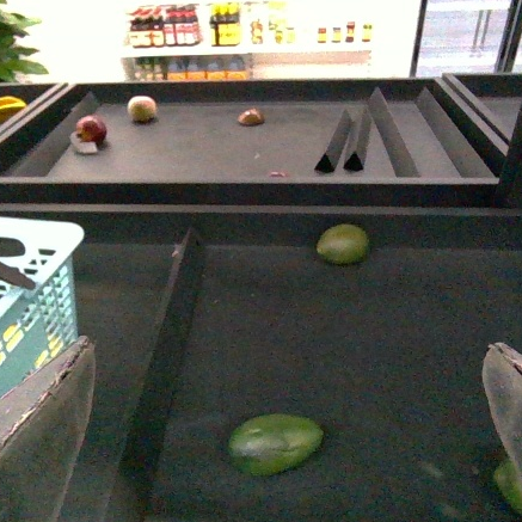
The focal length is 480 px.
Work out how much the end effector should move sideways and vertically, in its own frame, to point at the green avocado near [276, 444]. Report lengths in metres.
0.019 to the right; 0.354 down
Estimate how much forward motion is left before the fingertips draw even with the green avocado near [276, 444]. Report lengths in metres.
0.253
